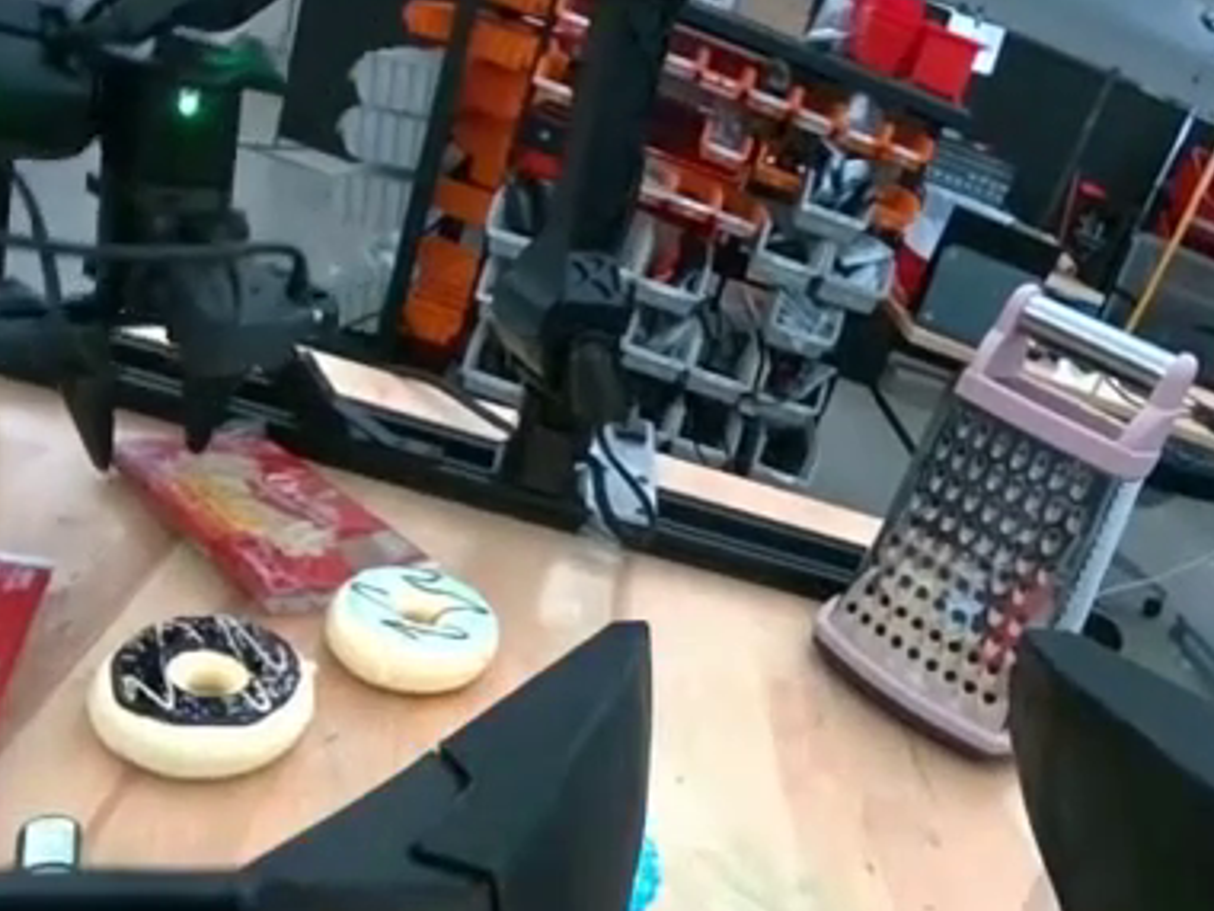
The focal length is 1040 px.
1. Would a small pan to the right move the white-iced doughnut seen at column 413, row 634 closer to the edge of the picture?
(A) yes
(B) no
(A)
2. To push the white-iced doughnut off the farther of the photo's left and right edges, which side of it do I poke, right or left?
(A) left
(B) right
(A)
